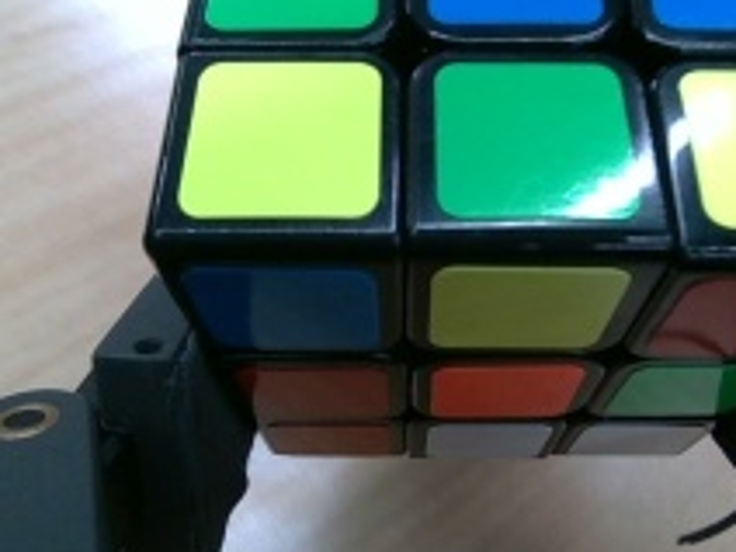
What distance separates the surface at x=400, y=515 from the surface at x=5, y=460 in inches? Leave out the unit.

3.3

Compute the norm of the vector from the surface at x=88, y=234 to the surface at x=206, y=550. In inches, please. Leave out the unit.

4.4

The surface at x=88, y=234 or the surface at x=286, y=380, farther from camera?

surface at x=88, y=234

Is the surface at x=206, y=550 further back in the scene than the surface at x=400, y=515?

no

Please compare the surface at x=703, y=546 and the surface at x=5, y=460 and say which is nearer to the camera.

surface at x=5, y=460

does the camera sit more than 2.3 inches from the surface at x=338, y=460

yes

